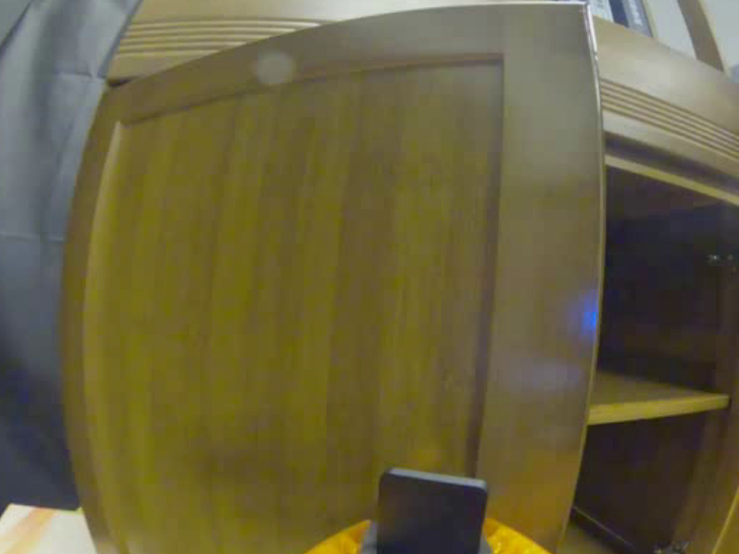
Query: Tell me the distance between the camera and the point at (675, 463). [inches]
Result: The z-distance from the camera to the point at (675, 463) is 15.4 inches.
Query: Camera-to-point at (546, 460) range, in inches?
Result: The picture puts the point at (546, 460) at a depth of 5.1 inches.
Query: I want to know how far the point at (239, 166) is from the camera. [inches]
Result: The camera sees the point at (239, 166) at a depth of 7.2 inches.
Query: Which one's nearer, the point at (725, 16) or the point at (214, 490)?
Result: The point at (725, 16) and the point at (214, 490) differ in depth, and the closer of them is the point at (214, 490).
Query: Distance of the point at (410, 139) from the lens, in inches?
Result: Looking through the camera, the point at (410, 139) is about 6.1 inches away.
